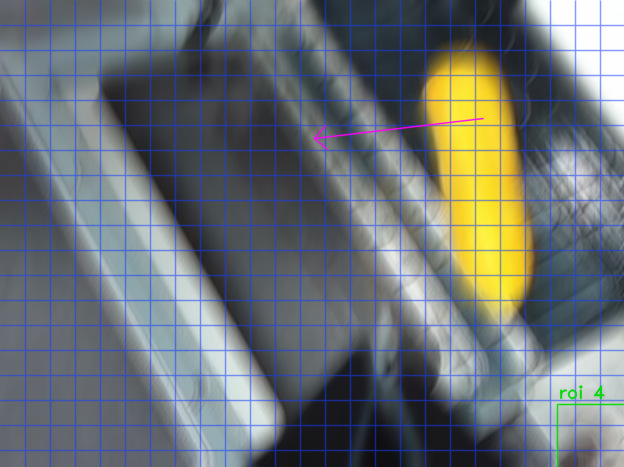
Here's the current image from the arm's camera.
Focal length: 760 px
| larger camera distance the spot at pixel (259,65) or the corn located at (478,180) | the spot at pixel (259,65) |
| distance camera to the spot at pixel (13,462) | 369 mm |
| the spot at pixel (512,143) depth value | 371 mm |
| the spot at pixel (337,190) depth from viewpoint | 464 mm |
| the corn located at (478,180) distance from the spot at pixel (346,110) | 117 mm |
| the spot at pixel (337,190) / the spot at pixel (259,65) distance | 97 mm |
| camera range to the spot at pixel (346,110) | 449 mm |
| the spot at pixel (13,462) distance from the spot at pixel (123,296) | 88 mm |
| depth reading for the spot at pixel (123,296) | 380 mm |
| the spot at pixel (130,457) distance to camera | 382 mm |
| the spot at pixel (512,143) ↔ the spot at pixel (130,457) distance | 240 mm |
